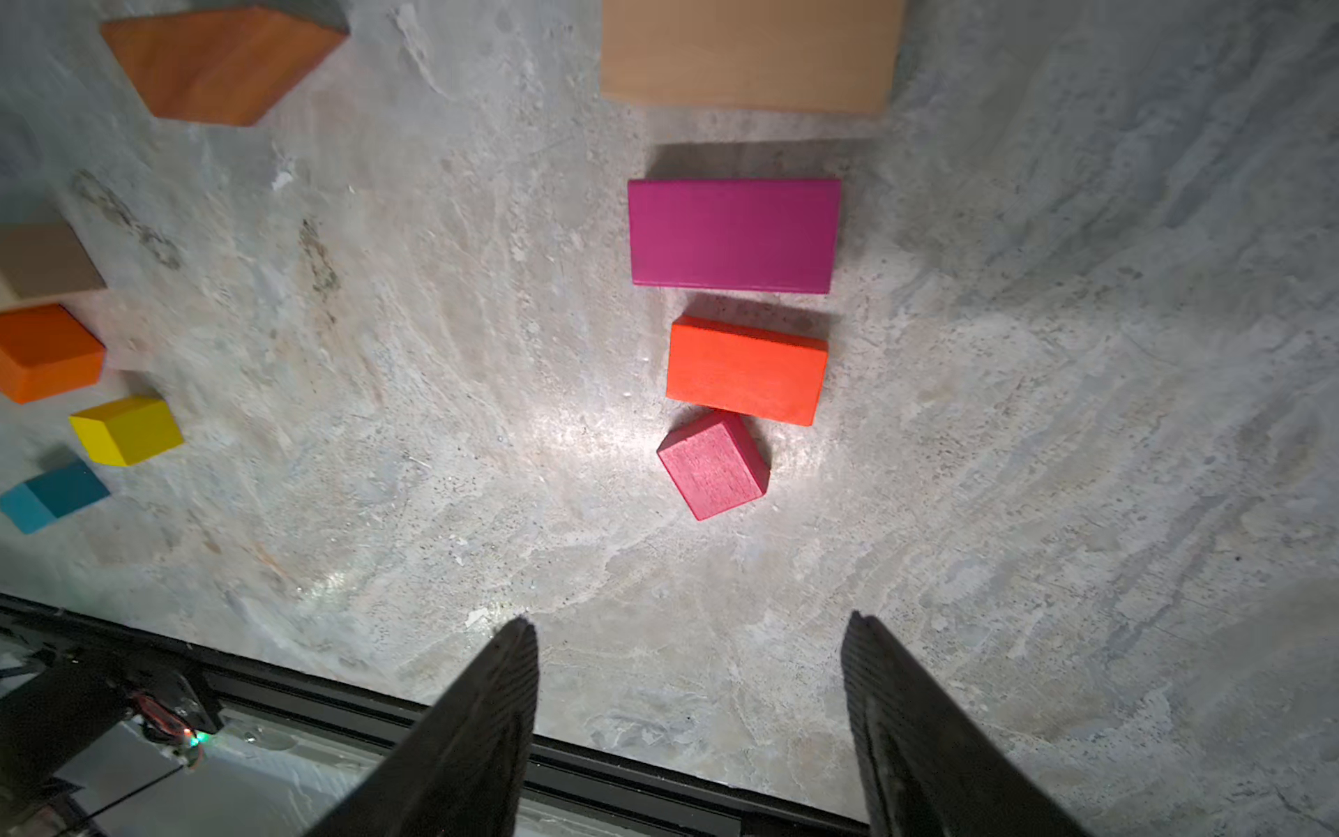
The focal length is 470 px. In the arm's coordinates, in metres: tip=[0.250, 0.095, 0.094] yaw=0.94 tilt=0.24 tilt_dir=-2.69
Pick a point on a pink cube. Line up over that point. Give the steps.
Pink cube: pixel (713, 464)
Where the gripper would land: (731, 485)
Error right in the picture ≈ -0.007 m
Error up in the picture ≈ 0.007 m
Picture right, in the arm's axes = (cos(yaw), sin(yaw)) = (cos(0.94), sin(0.94)) = (0.590, 0.808)
Picture up, in the arm's axes = (-sin(yaw), cos(yaw)) = (-0.808, 0.590)
Move = error right × picture right + error up × picture up = -0.007 × (0.590, 0.808) + 0.007 × (-0.808, 0.590) = (-0.010, -0.002) m
Goal = tip + move = (0.250, 0.095) + (-0.010, -0.002) = (0.240, 0.093) m
Distance to move = √((-0.010)² + (-0.002)²) = 0.010 m
Lined up already (within 0.02 m)? 0.010 < 0.02, so yes
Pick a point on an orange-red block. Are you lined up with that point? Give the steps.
Orange-red block: pixel (747, 369)
Where the gripper would land: (731, 485)
Error right in the picture ≈ 0.004 m
Error up in the picture ≈ 0.041 m
Picture right, in the arm's axes = (cos(yaw), sin(yaw)) = (cos(0.94), sin(0.94)) = (0.590, 0.808)
Picture up, in the arm's axes = (-sin(yaw), cos(yaw)) = (-0.808, 0.590)
Move = error right × picture right + error up × picture up = 0.004 × (0.590, 0.808) + 0.041 × (-0.808, 0.590) = (-0.031, 0.027) m
Goal = tip + move = (0.250, 0.095) + (-0.031, 0.027) = (0.219, 0.122) m
Distance to move = √((-0.031)² + 0.027²) = 0.041 m
Lined up (within 0.02 m)? 0.041 ≥ 0.02, so no
